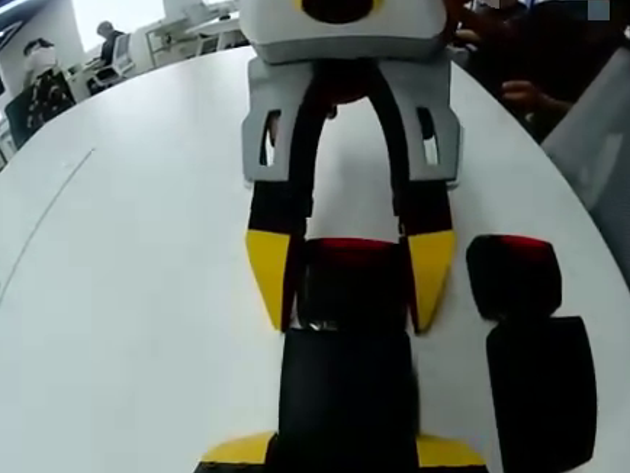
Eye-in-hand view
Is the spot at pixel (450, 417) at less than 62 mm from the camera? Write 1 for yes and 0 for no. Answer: 0
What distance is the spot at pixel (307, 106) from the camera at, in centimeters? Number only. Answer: 13.2
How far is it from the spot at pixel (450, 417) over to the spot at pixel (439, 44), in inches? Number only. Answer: 6.3
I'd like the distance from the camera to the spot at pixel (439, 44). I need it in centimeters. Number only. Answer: 10.0
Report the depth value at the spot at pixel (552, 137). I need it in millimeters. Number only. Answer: 262
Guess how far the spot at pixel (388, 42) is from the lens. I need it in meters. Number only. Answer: 0.103
